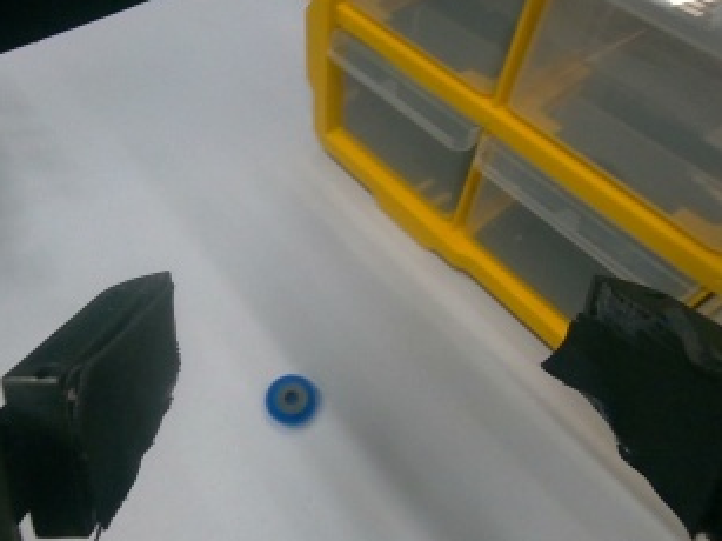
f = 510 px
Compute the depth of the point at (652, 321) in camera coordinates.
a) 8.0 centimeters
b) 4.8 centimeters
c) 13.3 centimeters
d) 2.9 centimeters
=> a) 8.0 centimeters
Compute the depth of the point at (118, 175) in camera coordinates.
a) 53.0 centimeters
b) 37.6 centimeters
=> b) 37.6 centimeters
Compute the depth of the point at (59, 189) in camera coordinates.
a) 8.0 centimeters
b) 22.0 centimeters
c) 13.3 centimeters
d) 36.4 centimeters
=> d) 36.4 centimeters
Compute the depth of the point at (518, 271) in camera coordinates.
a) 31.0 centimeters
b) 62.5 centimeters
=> a) 31.0 centimeters
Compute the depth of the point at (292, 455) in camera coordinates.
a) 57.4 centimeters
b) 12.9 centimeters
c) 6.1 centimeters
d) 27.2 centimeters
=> d) 27.2 centimeters
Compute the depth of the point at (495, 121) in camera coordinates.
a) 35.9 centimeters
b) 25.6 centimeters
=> b) 25.6 centimeters
